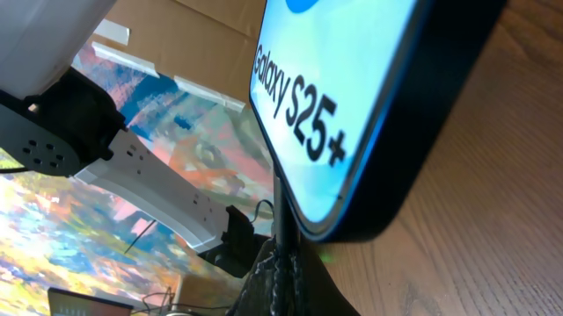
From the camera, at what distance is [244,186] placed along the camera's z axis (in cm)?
117.1

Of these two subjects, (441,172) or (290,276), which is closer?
(290,276)

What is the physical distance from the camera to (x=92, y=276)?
4.938ft

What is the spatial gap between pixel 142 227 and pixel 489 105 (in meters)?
1.361

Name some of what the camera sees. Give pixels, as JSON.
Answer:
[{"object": "phone", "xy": [353, 104]}]

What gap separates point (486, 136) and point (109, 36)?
2.959 feet

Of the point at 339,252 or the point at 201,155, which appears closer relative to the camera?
the point at 339,252

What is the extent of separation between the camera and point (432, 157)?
1.020 ft

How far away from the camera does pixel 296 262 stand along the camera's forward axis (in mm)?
75

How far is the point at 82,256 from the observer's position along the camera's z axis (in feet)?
4.586

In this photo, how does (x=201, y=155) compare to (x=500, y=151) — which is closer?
(x=500, y=151)

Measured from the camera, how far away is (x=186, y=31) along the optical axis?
0.787 metres

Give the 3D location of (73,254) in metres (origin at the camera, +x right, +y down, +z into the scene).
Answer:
(-1.002, 0.477, 1.379)

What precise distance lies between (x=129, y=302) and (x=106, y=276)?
202 millimetres

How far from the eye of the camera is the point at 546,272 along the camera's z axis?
7.62 inches

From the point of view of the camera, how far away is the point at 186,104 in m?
0.930

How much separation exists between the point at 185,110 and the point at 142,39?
0.240 meters

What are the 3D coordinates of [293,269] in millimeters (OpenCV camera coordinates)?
(4, 29, 73)
